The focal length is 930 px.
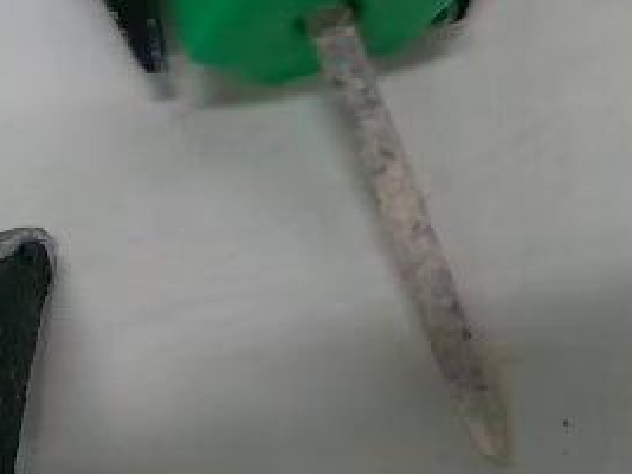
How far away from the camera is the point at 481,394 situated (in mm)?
102

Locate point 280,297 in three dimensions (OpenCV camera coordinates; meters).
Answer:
(-0.004, 0.007, 0.103)

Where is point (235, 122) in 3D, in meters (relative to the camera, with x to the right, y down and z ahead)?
(-0.010, -0.013, 0.108)

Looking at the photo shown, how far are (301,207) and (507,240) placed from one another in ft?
0.077

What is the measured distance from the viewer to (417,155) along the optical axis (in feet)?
0.354

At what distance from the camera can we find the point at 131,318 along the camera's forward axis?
0.102 metres

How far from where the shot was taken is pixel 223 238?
4.12 inches

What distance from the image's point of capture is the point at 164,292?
0.103 m

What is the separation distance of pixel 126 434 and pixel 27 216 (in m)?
0.027

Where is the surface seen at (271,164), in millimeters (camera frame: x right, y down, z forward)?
(-5, -8, 107)

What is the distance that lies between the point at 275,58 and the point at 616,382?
0.051 m

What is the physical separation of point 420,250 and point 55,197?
0.041 meters

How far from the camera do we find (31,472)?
9.8 centimetres

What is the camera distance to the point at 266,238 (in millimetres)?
105

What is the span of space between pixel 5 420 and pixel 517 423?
0.053 metres

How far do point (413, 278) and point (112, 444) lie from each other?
3.7cm

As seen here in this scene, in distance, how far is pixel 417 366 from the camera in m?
0.103

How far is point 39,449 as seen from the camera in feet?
0.323
